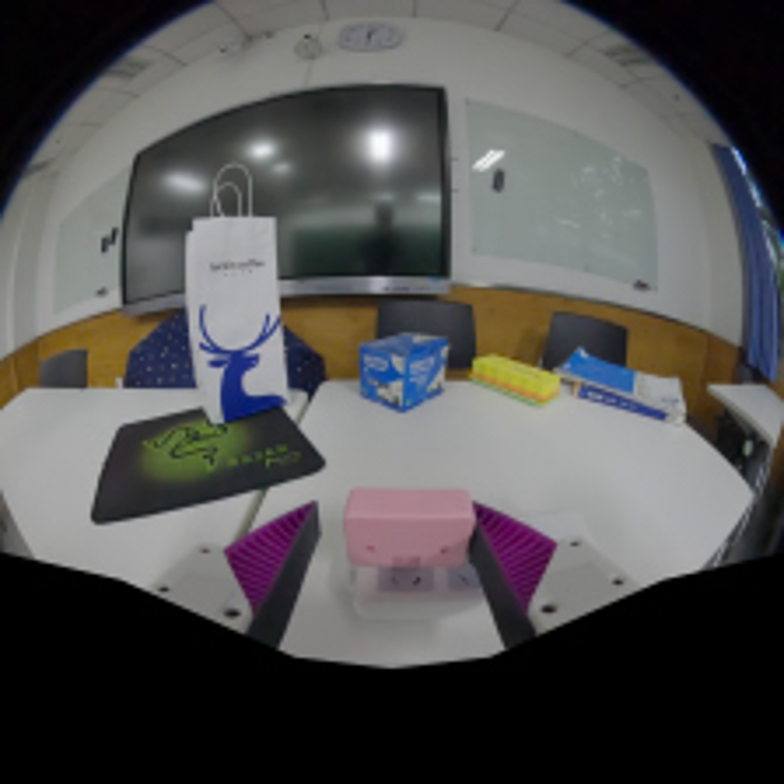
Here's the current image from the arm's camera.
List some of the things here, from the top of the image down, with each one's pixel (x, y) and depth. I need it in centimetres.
1. whiteboard: [540, 190], 122.7 cm
2. white paper bag: [232, 295], 35.3 cm
3. black chair: [453, 320], 123.8 cm
4. black chair: [568, 330], 124.9 cm
5. blue box: [400, 372], 42.1 cm
6. blue and white package: [593, 379], 51.4 cm
7. yellow sponge pack: [523, 383], 47.8 cm
8. blue box: [582, 390], 49.6 cm
9. black mouse pad: [159, 463], 28.4 cm

